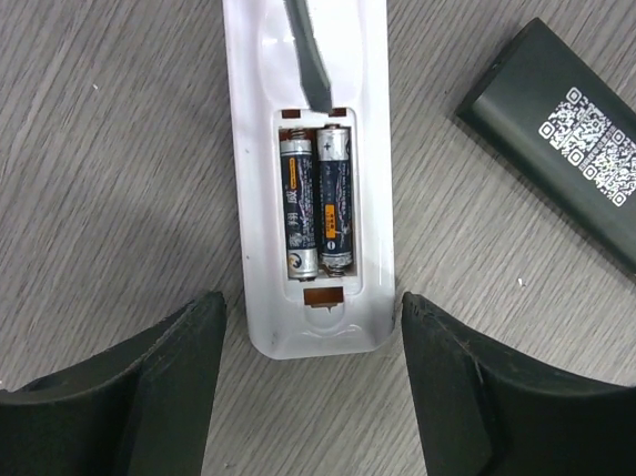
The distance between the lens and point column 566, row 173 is 14.3 centimetres.
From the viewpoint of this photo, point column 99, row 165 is 14.4 centimetres away.
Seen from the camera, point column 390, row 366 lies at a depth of 16.1 centimetres.
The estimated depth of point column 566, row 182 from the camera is 14.4 centimetres.
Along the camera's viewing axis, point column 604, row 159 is 14.3 centimetres out.
